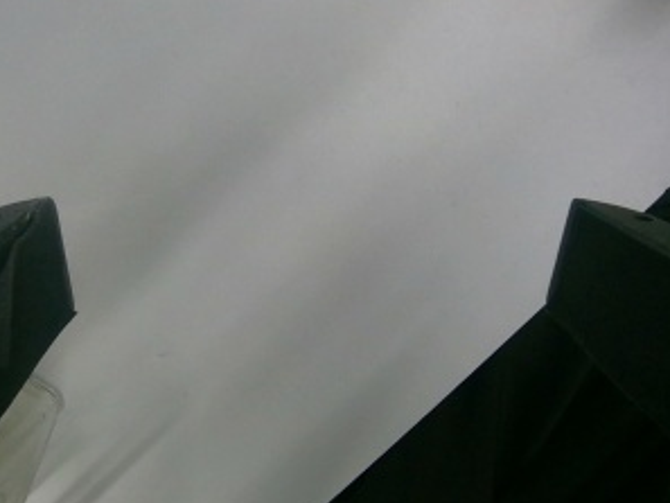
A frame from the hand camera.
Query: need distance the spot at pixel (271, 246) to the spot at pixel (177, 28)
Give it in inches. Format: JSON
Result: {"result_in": 3.7}
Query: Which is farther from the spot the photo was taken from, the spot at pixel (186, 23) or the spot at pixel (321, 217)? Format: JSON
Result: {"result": "spot at pixel (321, 217)"}
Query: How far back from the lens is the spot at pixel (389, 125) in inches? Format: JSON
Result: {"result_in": 8.8}
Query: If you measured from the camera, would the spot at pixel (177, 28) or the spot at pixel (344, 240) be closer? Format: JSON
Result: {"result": "spot at pixel (177, 28)"}
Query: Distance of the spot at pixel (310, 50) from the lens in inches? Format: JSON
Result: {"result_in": 8.1}
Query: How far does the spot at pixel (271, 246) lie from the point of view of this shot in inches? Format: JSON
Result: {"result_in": 8.3}
